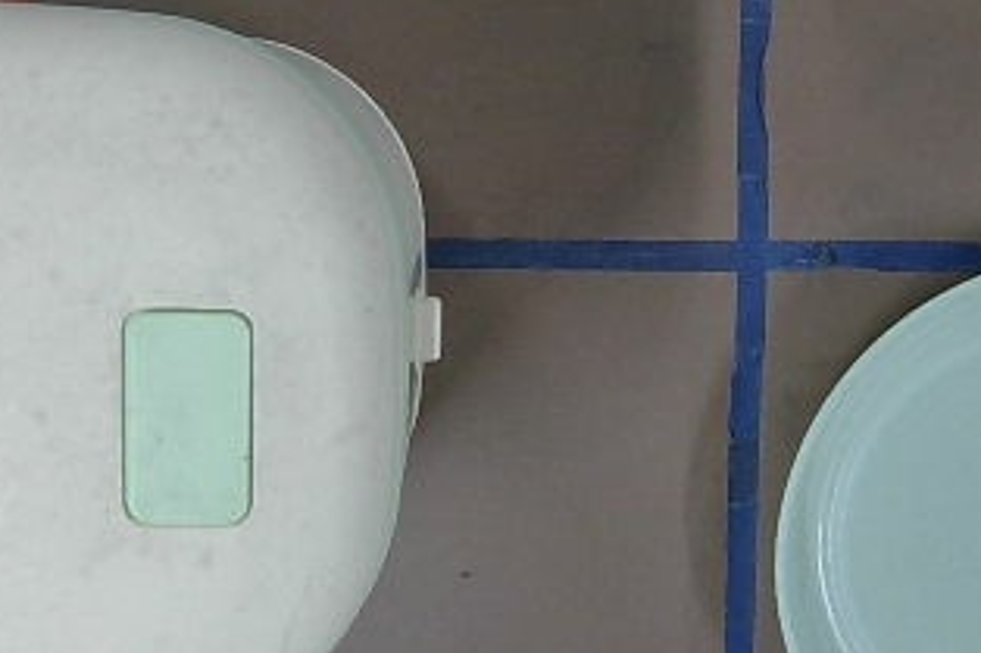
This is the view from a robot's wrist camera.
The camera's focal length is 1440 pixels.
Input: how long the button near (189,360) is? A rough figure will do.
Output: Probably 4cm.
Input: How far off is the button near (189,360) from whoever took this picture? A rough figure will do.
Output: Approximately 29cm.
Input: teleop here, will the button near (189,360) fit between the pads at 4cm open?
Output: yes
